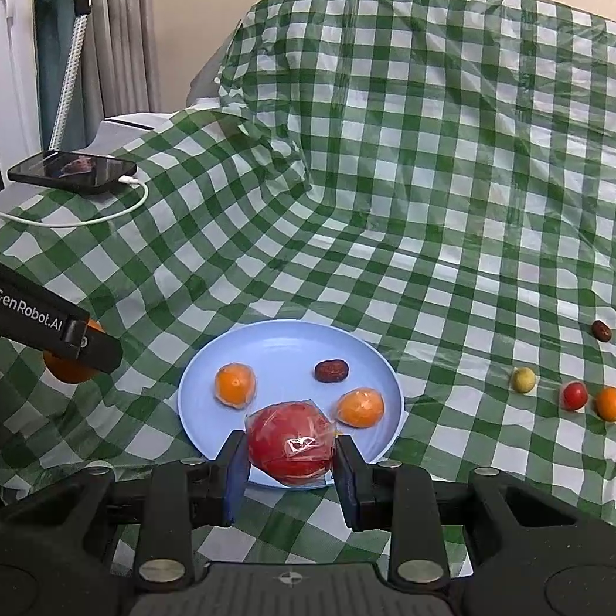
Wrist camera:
Input: For a two-finger grasp, how wide is the orange fruit seen at (235, 383)?
Output: It measures about 0.036 m.
Input: The orange fruit seen at (235, 383) or the light blue plate seen at (281, 351): which one is farther away from the camera?
Output: My answer is the light blue plate.
Input: what is distance of the dark red date seen at (333, 370) to the camera
Output: Estimated at 0.414 m.
Input: Report the depth value at the red fruit seen at (574, 397).
Output: Close to 0.380 m.
